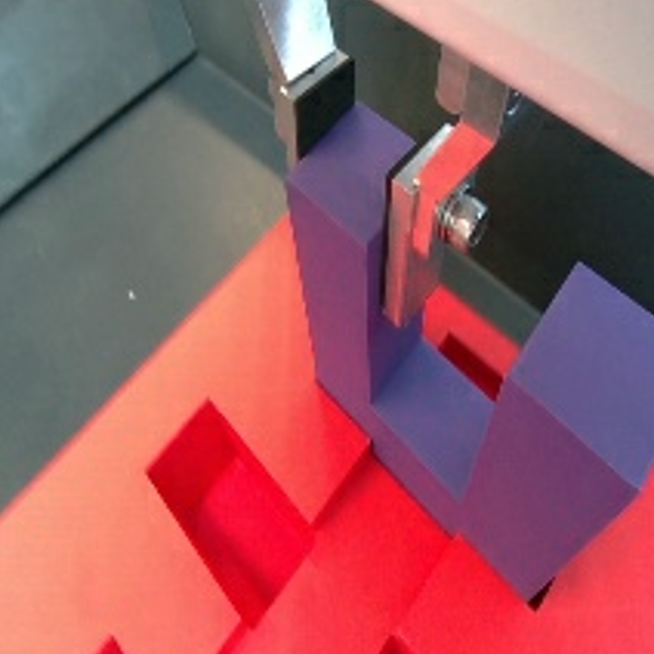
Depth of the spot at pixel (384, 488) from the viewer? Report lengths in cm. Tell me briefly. The spot at pixel (384, 488) lies at roughly 18.8 centimeters from the camera.
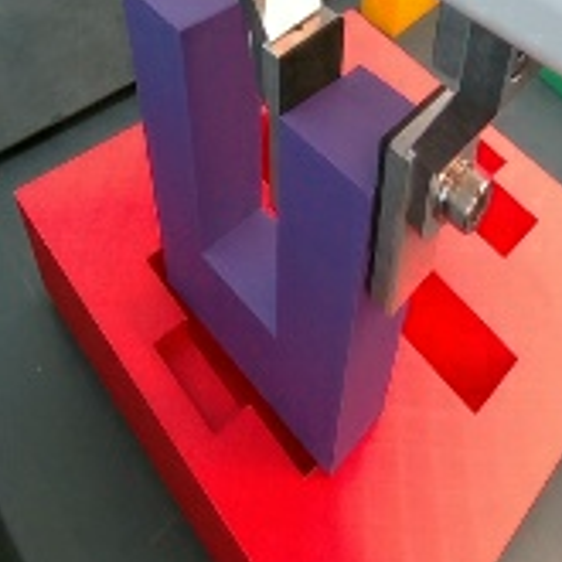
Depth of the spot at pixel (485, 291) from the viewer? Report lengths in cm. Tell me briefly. The spot at pixel (485, 291) lies at roughly 24.5 centimeters from the camera.
